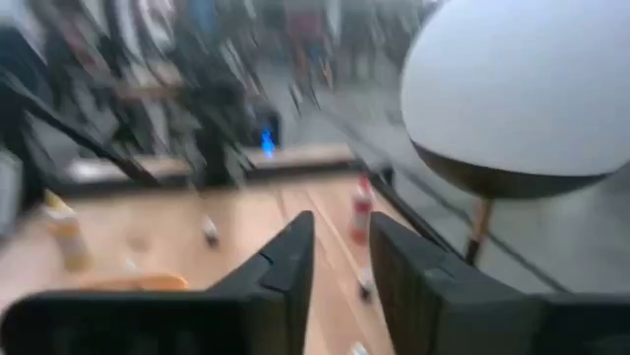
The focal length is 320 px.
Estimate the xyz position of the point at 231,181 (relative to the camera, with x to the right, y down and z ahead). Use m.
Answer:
(-0.184, 0.009, 0.692)

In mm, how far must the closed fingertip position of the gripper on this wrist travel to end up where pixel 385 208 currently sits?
517

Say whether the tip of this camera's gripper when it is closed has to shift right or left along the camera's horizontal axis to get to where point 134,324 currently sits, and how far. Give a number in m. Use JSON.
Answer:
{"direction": "left", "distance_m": 0.031}

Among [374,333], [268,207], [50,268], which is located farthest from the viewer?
[268,207]

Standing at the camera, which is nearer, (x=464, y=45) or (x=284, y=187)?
(x=464, y=45)

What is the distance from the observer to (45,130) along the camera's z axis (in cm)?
63.7

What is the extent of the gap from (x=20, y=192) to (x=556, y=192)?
0.852 metres

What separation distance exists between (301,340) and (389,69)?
3656mm

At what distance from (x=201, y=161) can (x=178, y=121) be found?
126mm

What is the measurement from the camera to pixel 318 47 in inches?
122.16

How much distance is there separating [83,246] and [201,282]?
7.44 inches

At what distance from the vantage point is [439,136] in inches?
10.49

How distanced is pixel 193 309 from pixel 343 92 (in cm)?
349.8

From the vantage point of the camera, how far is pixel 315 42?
3075 millimetres

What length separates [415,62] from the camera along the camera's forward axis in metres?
0.278

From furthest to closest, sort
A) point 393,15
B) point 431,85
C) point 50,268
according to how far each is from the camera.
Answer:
point 393,15 → point 50,268 → point 431,85

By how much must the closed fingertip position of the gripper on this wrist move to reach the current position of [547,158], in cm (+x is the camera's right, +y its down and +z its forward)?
(15.2, -3.2, 11.1)

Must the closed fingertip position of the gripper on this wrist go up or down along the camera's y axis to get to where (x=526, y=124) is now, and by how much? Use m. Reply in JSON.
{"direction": "up", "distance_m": 0.057}

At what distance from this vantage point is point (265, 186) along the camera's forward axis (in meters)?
0.707

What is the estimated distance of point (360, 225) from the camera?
530mm

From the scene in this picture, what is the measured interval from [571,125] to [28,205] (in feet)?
2.811

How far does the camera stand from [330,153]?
2.644 feet

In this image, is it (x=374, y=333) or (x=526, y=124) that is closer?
(x=526, y=124)

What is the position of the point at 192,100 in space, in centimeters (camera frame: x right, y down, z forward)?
(-20.5, -12.9, 52.5)

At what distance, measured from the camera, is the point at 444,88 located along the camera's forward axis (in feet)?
0.853

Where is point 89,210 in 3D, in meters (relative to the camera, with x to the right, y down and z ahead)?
(-0.436, 0.063, 0.603)

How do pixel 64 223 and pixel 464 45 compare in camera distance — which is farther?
pixel 64 223
